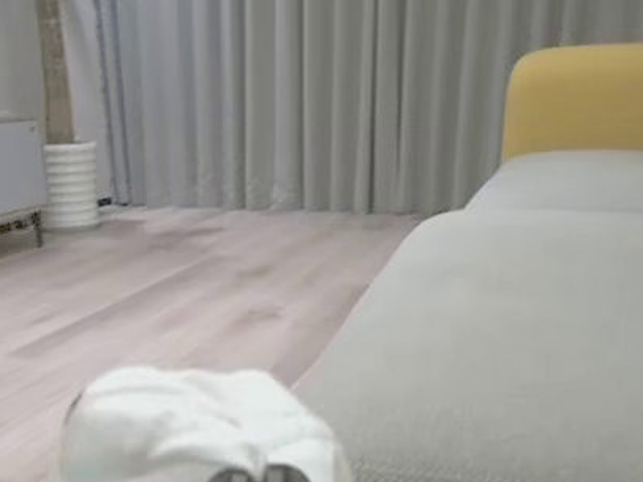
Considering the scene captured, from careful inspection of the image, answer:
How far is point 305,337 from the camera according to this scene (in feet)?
6.29

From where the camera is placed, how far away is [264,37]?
12.508 ft

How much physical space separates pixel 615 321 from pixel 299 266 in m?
1.95

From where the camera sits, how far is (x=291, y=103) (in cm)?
382.8

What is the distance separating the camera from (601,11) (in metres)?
3.42

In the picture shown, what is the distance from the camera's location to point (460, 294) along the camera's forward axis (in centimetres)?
87.3

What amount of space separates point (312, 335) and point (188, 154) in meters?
2.27

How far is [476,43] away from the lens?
357.0 cm

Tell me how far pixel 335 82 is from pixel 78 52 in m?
1.21

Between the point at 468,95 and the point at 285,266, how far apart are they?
135.7 cm

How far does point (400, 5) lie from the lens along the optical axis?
363.0 centimetres

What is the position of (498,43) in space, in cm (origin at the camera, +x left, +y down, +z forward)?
(-71.3, -77.8, 354.4)

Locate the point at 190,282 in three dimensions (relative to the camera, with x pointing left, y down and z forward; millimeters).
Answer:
(414, 128, 2473)

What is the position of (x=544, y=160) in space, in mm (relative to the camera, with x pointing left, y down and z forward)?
(-623, -211, 2379)

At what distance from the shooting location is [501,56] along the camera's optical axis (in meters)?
3.55

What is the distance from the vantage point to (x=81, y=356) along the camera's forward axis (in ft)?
5.86

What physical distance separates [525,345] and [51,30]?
308.2cm
